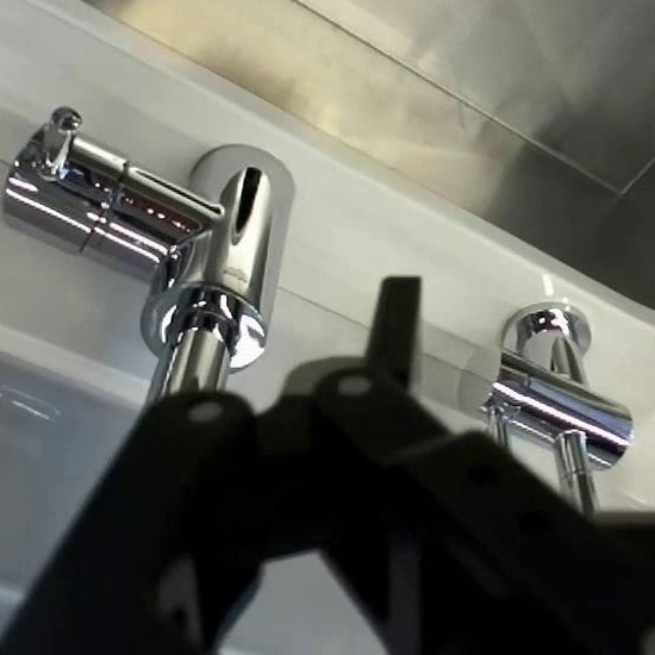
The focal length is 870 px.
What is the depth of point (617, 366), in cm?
55.1
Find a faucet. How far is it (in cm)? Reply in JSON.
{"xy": [193, 236], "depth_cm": 39.0}
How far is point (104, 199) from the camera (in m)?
0.369
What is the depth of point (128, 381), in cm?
39.6
